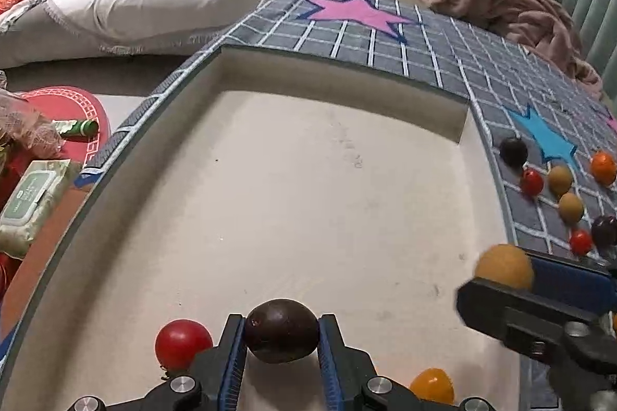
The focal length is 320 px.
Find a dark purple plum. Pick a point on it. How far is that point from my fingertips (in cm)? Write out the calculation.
Where the fingertips would meet: at (281, 325), depth: about 13.1 cm
Dark purple plum: at (282, 337), depth: about 10.9 cm
Forward = object depth - fingertip depth = 10.9 - 13.1 = -2.2 cm
Right of the fingertips: about 0.0 cm
Down from the fingertips: about -0.1 cm
Distance = sqrt(forward^2 + right^2 + down^2) = sqrt((-2.2)^2 + 0.0^2 + (-0.1)^2) = 2.2 cm
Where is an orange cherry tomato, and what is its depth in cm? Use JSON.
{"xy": [433, 384], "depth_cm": 11.3}
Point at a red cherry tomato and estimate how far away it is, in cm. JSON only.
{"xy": [183, 343], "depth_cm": 11.1}
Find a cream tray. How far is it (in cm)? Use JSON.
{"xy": [331, 177], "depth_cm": 19.1}
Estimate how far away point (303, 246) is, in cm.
16.4
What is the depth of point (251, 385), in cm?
12.6
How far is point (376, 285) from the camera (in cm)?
15.4
